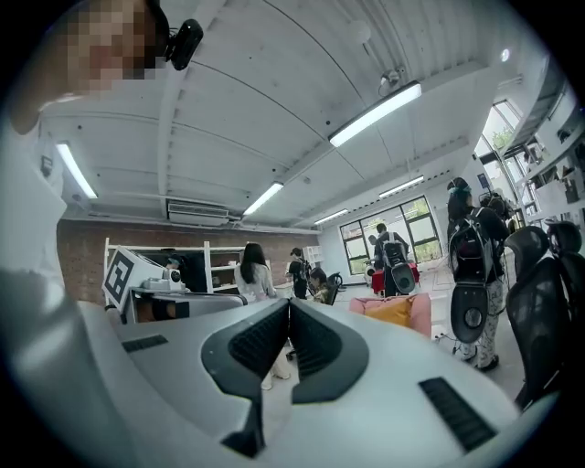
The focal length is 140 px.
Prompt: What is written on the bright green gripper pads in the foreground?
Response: The gripper pads are black, not green.

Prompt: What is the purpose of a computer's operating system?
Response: It manages the computer's hardware and allows other programs to run.

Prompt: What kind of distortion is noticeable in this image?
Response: Fisheye distortion with dark corners.

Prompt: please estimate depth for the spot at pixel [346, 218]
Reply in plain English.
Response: The distance between the lens and the spot at pixel [346, 218] is 5.58 metres.

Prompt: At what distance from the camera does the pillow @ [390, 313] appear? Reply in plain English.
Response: The pillow @ [390, 313] sits 0.72 metres from the camera.

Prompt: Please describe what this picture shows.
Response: A wide-angle view past a gripper with black pads shows several people in a bright indoor workspace with a white ceiling, shelving and large windows, while a person with a pixelated face appears close to the camera at the upper left.

